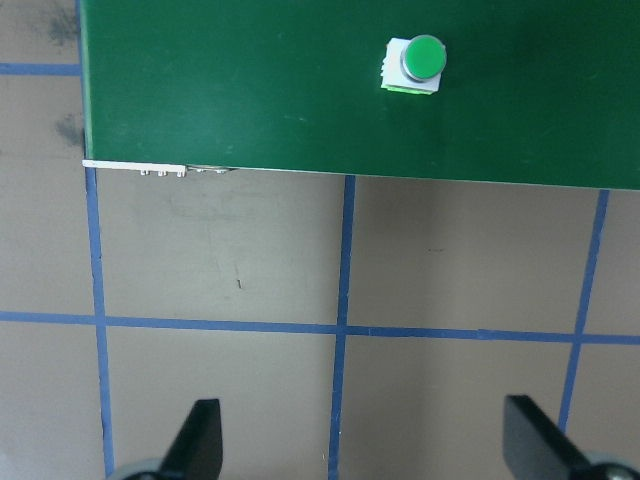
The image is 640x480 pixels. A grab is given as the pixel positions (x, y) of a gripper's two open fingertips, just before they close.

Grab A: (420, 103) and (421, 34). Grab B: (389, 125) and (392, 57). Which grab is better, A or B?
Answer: A

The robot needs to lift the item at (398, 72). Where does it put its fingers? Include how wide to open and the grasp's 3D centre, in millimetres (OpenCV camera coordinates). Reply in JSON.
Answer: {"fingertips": [[370, 61], [452, 74]], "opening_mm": 61, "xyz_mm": [62, -123, 336]}

